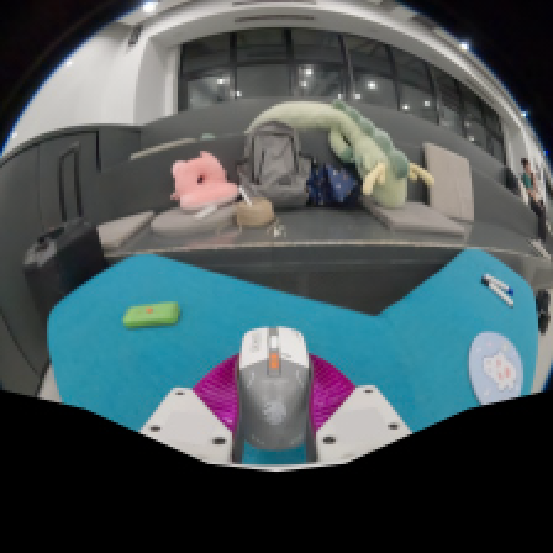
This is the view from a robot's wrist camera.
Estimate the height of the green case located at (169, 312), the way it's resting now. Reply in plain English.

I'd say 2.4 centimeters.

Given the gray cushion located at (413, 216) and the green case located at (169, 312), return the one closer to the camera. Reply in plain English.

That would be the green case.

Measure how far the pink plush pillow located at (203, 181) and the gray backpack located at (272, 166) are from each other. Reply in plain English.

approx 36.9 centimeters

